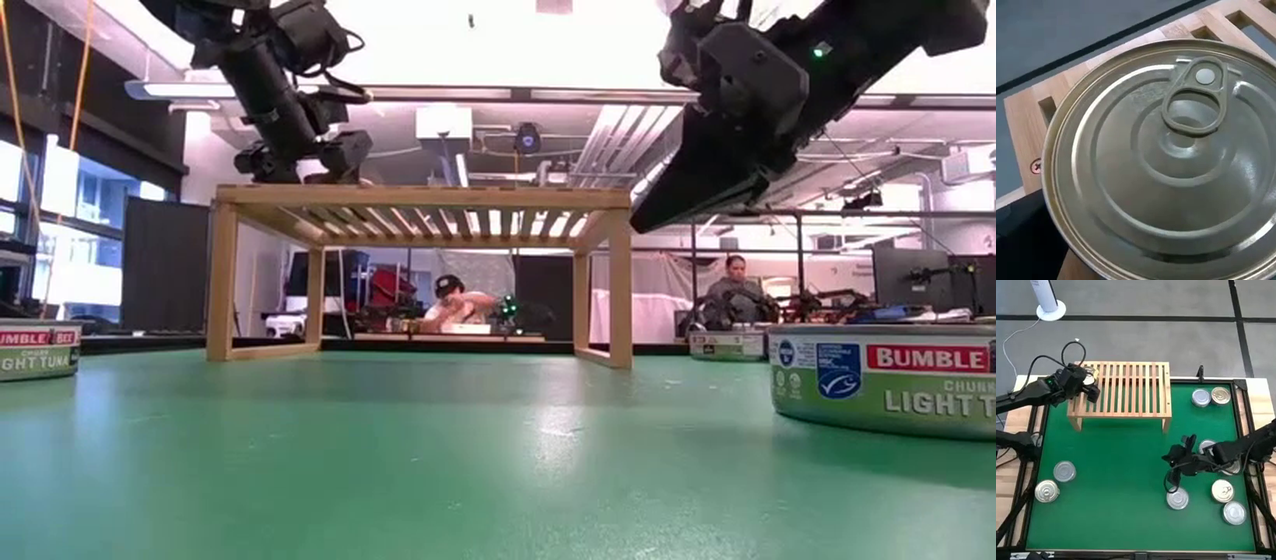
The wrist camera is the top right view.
How far do the arm's fingertips sit from the gold-toned tin at pixel [1187, 156] in centimetres? Digits only.

3.2

